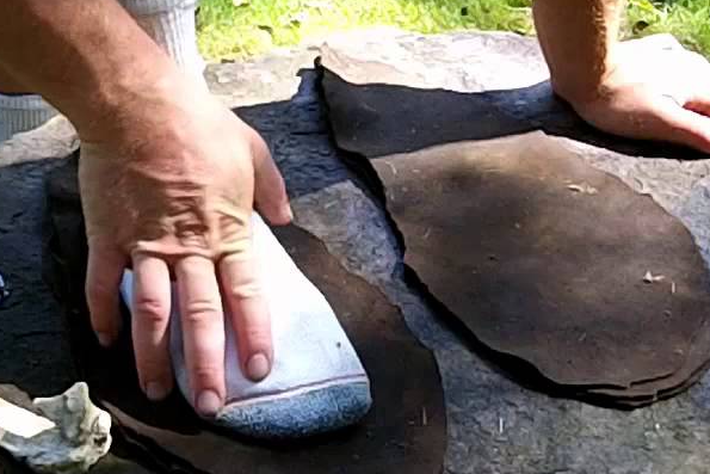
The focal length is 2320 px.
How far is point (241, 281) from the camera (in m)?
1.14
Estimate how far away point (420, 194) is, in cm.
130.2
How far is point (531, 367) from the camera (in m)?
1.17
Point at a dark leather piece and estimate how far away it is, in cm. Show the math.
Position in the image: (533, 244)
Opposite edges: (323, 77), (699, 376)
Span in the image = sqrt((699 - 323)**2 + (376 - 77)**2) = 480 px
Physical span ~ 26.0 cm
Depth = focal length * physical span / span in the image = 2320 * 26.0 / 480 = 125.7 cm
